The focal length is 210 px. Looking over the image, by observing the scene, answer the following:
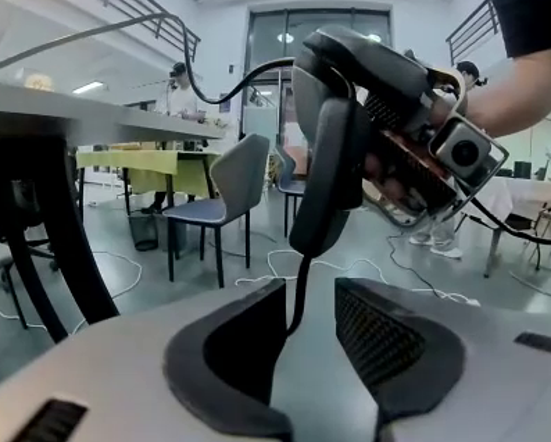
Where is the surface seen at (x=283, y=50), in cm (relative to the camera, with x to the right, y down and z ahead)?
(5.9, -387.5, 387.4)

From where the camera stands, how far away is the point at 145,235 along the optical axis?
151.7cm

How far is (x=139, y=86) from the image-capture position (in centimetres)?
429.0

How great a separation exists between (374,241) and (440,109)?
6.005 ft

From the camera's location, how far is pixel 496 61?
1565mm

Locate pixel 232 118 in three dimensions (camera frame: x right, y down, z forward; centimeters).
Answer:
(-102.6, -223.9, 436.7)

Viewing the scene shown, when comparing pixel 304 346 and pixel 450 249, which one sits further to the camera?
pixel 450 249

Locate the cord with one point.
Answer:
(300, 289)

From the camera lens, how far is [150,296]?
3.448 ft

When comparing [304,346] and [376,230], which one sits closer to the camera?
[304,346]

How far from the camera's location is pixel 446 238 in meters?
1.522

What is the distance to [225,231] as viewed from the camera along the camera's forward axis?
6.563 ft

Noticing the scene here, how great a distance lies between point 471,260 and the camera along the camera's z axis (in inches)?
48.76

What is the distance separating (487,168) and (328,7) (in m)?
5.893

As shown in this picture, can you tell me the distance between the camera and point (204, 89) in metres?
4.301

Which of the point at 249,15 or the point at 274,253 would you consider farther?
the point at 249,15

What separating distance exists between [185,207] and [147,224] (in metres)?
0.563

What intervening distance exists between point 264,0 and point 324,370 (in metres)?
6.174
